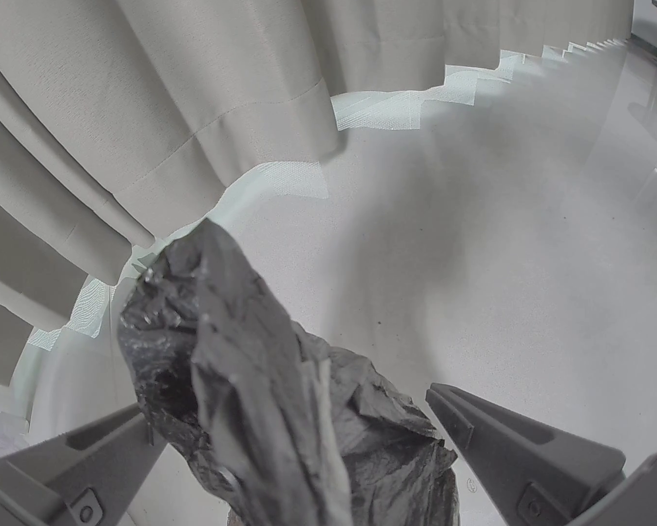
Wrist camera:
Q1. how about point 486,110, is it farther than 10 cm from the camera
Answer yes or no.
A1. Yes

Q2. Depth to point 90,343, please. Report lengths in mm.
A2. Somewhere near 249 mm.

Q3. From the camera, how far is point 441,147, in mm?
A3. Point 441,147 sits about 312 mm away.

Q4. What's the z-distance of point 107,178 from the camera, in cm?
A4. Depth: 19 cm.

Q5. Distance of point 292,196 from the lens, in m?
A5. Around 0.31 m.

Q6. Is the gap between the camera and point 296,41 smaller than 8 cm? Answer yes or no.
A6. No

